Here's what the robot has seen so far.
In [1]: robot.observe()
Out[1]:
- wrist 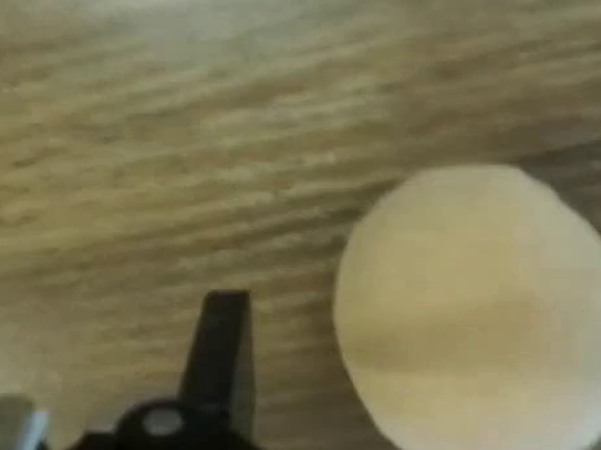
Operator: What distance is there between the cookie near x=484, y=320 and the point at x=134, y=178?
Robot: 3.1 in.
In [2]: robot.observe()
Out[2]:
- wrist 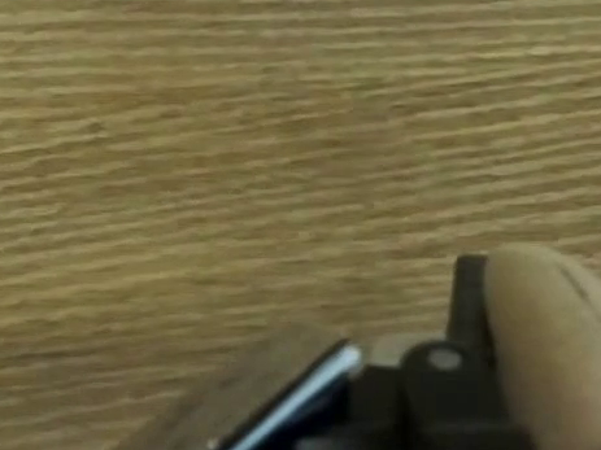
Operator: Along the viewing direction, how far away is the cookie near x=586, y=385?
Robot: 4.8 in.
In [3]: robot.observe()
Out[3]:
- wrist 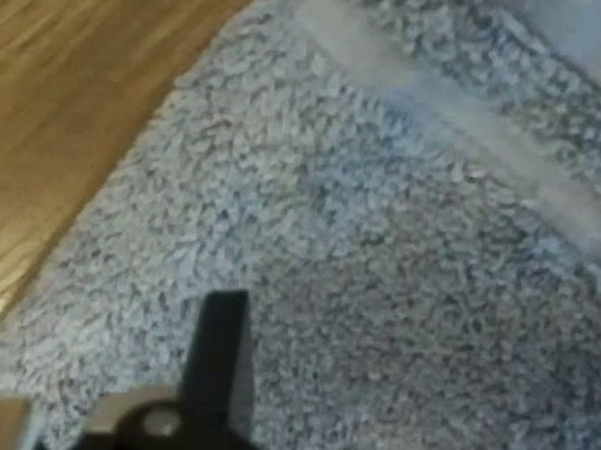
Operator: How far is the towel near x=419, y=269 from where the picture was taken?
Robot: 7.6 in.
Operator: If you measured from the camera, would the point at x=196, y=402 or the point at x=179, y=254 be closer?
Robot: The point at x=196, y=402.
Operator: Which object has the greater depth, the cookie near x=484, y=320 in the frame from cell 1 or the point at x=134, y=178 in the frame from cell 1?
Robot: The point at x=134, y=178 in the frame from cell 1.
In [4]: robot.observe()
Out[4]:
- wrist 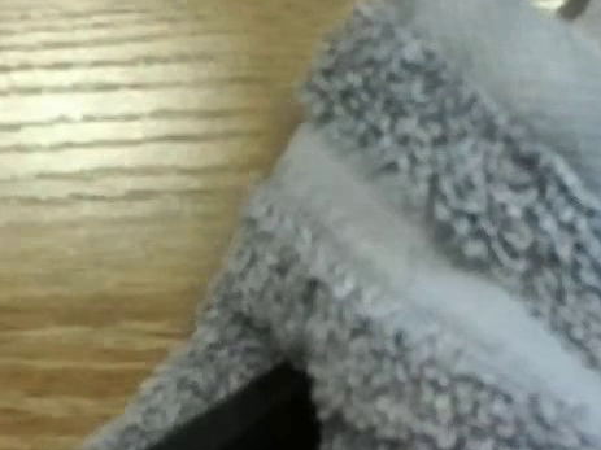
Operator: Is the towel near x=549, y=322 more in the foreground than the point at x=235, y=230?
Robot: Yep.
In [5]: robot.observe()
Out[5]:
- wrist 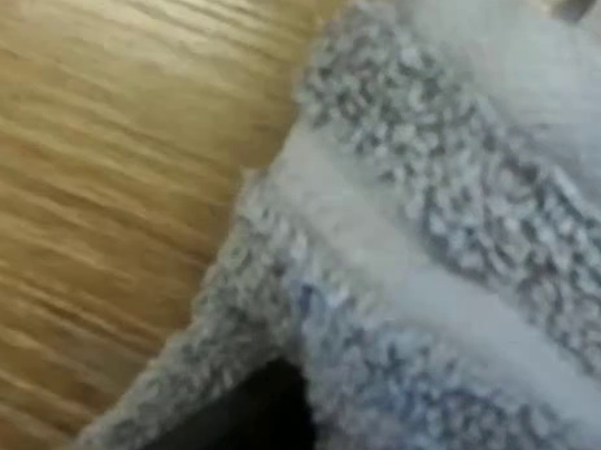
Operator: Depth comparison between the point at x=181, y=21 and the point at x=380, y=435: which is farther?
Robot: The point at x=181, y=21.
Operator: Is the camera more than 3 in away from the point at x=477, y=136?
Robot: Yep.
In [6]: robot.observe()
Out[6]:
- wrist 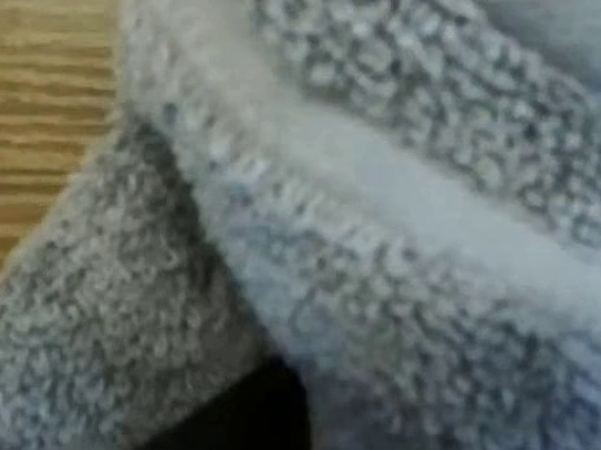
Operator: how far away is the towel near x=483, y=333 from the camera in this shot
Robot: 4.7 in.
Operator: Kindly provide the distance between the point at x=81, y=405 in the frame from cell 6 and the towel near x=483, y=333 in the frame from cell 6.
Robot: 2.2 in.
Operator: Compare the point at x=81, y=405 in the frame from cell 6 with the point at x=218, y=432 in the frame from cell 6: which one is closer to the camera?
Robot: The point at x=218, y=432 in the frame from cell 6.
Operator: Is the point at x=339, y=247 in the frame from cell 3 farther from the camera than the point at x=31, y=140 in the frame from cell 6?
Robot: Yep.
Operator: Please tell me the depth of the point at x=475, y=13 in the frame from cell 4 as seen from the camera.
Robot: 5.3 in.
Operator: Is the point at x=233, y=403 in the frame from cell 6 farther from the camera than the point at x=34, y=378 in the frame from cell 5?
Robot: Nope.
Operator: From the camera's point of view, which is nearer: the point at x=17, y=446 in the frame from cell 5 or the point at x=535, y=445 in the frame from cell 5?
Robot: The point at x=535, y=445 in the frame from cell 5.
